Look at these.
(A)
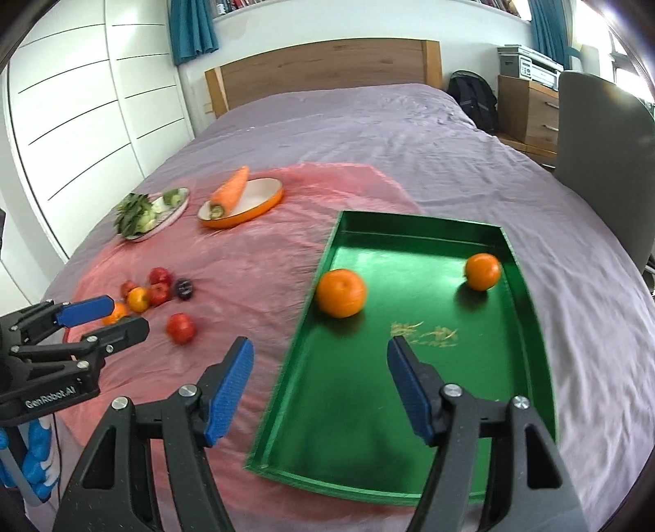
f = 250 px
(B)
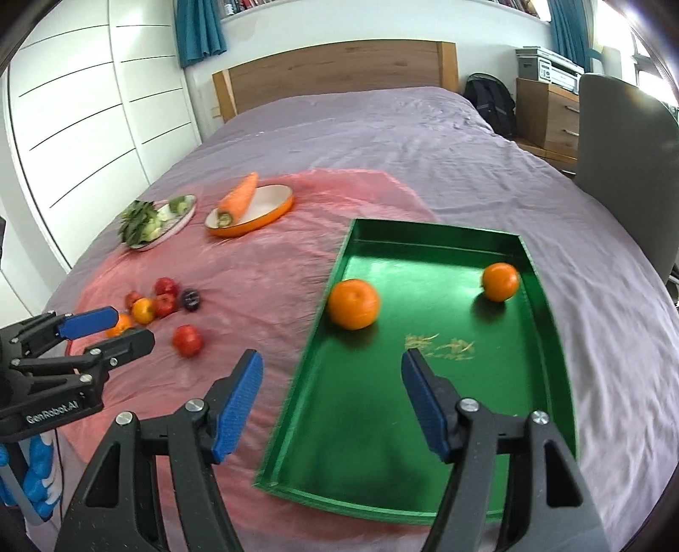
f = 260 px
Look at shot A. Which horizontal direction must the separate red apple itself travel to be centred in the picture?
right
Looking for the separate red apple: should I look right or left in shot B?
left
